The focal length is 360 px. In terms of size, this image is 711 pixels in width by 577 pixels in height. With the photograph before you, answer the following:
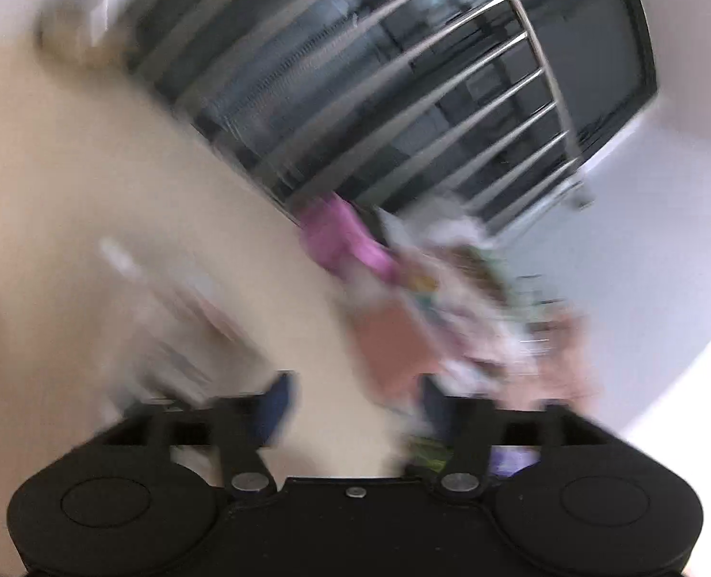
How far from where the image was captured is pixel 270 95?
72.5 centimetres

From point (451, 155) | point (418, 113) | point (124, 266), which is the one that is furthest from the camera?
point (451, 155)

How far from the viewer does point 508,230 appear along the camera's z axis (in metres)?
1.200

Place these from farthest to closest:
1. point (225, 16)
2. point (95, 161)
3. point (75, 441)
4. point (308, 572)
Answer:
point (225, 16), point (95, 161), point (75, 441), point (308, 572)

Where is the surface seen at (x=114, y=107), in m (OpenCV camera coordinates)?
(-0.448, -0.338, 0.480)

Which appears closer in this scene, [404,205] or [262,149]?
[262,149]

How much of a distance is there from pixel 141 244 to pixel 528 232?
1255mm

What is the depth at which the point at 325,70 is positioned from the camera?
0.735 meters

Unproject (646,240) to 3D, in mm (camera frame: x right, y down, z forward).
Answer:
(1023, -170, 923)

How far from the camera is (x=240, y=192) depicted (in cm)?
73.2

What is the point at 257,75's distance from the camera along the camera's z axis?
685 mm

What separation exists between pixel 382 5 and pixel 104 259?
82.7cm

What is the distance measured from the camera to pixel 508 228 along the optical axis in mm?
1193

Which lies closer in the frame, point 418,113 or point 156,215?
point 156,215

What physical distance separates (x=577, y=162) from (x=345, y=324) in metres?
1.033

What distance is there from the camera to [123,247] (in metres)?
0.316

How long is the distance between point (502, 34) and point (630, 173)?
0.783 metres

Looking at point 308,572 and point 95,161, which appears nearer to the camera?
point 308,572

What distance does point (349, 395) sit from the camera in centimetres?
49.1

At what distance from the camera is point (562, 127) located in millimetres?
931

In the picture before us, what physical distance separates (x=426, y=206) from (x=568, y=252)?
1.926 feet

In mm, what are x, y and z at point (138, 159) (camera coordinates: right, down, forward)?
(-340, -202, 451)

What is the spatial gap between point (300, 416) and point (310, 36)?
0.785 meters
